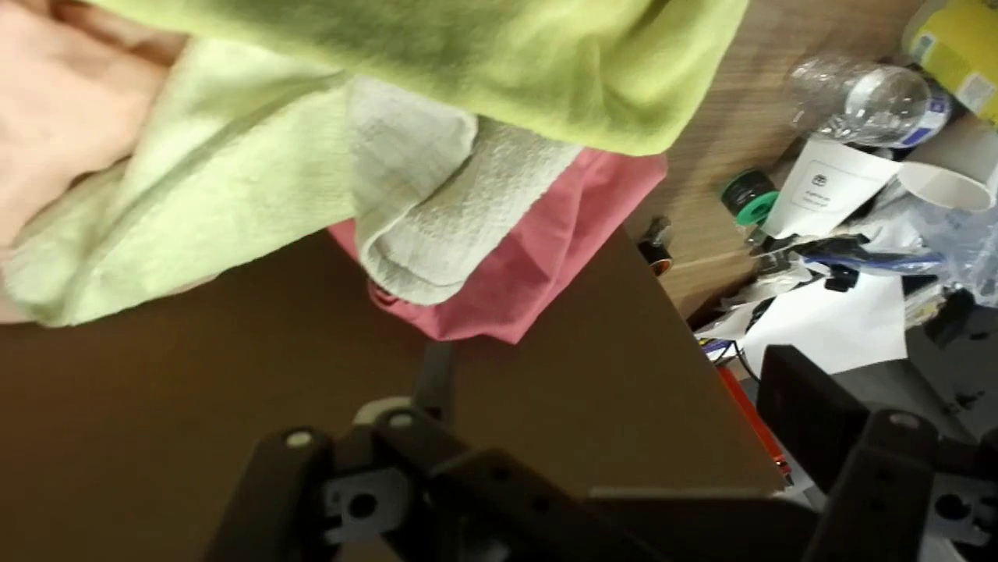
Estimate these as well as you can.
Along its longest axis, how long is the plastic bottle at 871,104 (cm)?
13.2 cm.
Give your best guess for how wide the plastic bottle at 871,104 is. [cm]
6.4 cm.
how far apart the plastic bottle at 871,104 and the yellow-green cloth at 230,184
[cm]
47.8 cm.
Estimate the camera's range to the yellow-green cloth at 230,184. [cm]
23.2 cm.
